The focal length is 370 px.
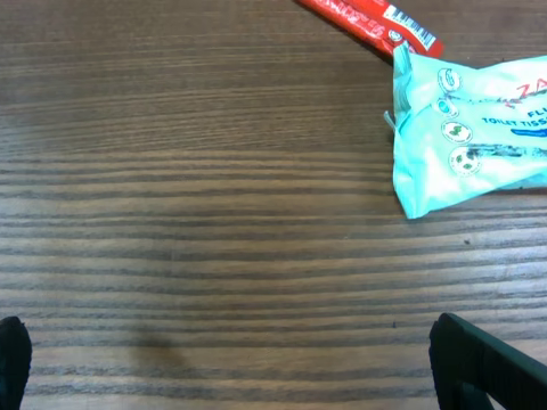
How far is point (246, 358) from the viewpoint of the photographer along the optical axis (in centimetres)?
16.2

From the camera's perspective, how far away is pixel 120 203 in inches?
6.63

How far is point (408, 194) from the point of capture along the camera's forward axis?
7.16 inches

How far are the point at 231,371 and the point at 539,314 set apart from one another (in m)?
0.153

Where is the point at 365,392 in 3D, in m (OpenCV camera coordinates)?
(0.040, 0.083, 0.167)

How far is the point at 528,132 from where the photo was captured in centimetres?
18.4

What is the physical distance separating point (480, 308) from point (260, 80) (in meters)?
0.159

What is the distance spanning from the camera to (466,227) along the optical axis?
0.198 metres

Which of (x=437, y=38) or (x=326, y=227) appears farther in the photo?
(x=437, y=38)

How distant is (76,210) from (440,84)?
0.599 feet

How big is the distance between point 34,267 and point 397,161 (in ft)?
0.572

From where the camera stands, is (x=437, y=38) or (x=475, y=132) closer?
(x=475, y=132)

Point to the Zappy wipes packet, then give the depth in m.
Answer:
[500,126], 0.184 m

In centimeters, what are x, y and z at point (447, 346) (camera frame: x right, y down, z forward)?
(3.9, 3.2, 8.8)

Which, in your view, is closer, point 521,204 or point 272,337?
point 272,337

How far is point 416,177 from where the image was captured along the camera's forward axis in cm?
17.9

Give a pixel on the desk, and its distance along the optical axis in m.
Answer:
(160,205), 0.172 m

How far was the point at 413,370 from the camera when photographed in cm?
17.4

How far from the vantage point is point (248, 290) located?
169 millimetres
